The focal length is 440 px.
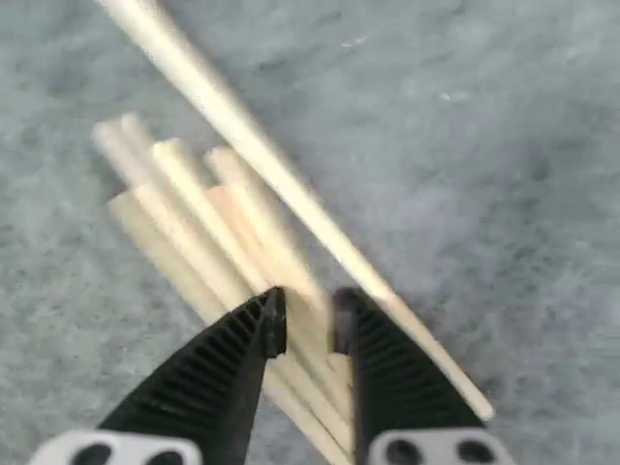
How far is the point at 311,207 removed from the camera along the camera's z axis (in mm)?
119

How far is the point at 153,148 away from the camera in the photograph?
0.111 metres

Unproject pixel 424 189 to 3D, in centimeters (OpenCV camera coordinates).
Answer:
(3.2, -1.0, 11.8)

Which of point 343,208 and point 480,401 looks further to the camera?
point 480,401

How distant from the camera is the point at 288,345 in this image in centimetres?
13.9

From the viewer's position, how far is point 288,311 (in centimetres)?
13.3

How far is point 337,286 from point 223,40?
73 millimetres

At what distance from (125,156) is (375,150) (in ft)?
0.208

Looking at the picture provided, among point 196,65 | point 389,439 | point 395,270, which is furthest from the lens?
point 395,270

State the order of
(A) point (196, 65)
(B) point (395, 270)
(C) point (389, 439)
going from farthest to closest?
(B) point (395, 270), (A) point (196, 65), (C) point (389, 439)

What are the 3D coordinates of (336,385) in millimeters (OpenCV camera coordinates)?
(10, 52, 147)

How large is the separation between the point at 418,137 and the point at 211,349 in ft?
0.238

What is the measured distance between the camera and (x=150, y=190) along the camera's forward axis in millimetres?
115

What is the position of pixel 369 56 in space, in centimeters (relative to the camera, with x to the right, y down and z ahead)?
(1.5, -4.0, 10.3)

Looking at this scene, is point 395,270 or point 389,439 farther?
point 395,270

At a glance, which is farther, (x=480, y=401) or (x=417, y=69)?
(x=480, y=401)

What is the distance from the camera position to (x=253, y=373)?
0.343 ft

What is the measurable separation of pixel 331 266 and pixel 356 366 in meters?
0.036

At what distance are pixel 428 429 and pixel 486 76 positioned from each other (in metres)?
0.080

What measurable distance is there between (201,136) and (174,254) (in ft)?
0.116

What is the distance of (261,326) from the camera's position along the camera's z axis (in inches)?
4.39

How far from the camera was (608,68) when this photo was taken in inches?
4.25

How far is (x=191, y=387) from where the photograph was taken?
0.296ft
